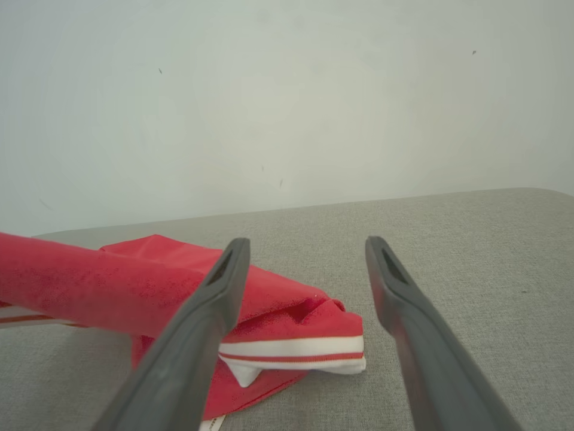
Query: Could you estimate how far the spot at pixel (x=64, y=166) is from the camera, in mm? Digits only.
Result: 682
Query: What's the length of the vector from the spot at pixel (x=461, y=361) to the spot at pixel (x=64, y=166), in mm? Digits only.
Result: 821
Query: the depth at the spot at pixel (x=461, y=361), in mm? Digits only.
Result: 57
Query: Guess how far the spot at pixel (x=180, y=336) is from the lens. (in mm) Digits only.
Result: 71
